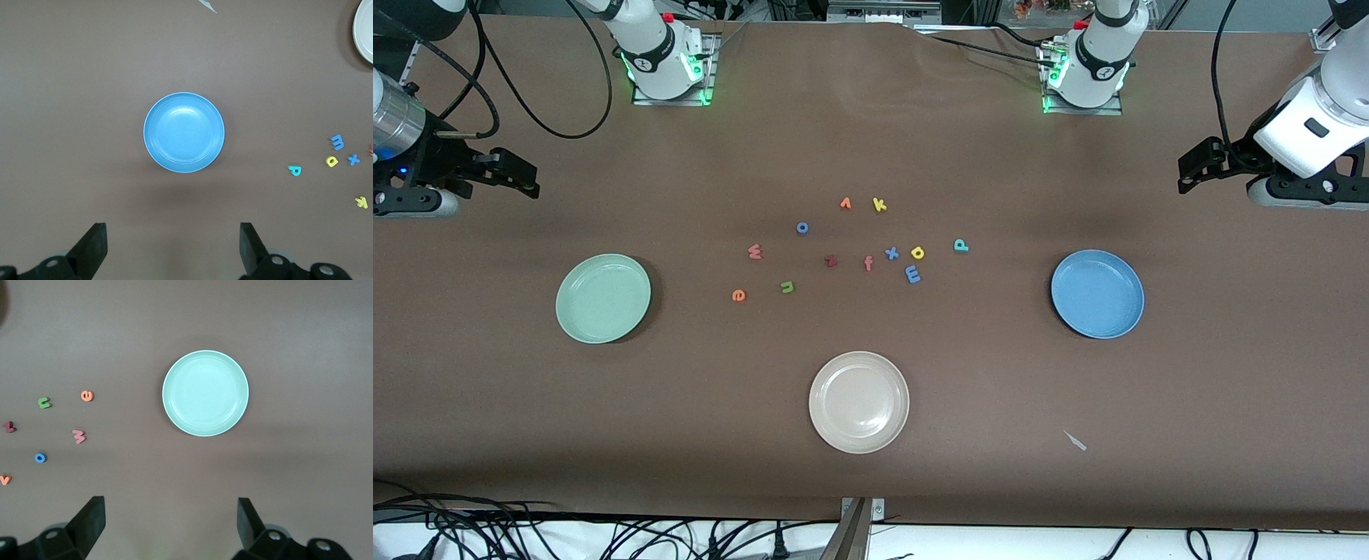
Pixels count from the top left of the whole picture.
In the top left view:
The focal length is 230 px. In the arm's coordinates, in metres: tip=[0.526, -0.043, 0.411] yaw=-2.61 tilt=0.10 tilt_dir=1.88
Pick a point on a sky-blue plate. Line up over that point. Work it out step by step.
Sky-blue plate: at (185, 132)
Where the gripper would land: (187, 137)
Error right in the picture ~ -0.006 m
Error up in the picture ~ 0.014 m
Picture right, in the arm's axes = (cos(yaw), sin(yaw)) = (cos(-2.61), sin(-2.61)) = (-0.862, -0.507)
Picture up, in the arm's axes = (-sin(yaw), cos(yaw)) = (0.507, -0.862)
Move = error right * picture right + error up * picture up = -0.006 * (-0.862, -0.507) + 0.014 * (0.507, -0.862) = (0.012, -0.009) m
Goal = tip + move = (0.526, -0.043) + (0.012, -0.009) = (0.538, -0.052) m
Length of the move = sqrt(0.012**2 + (-0.009)**2) = 0.015 m
Lined up before the move (within 0.02 m)? 0.015 < 0.02, so yes
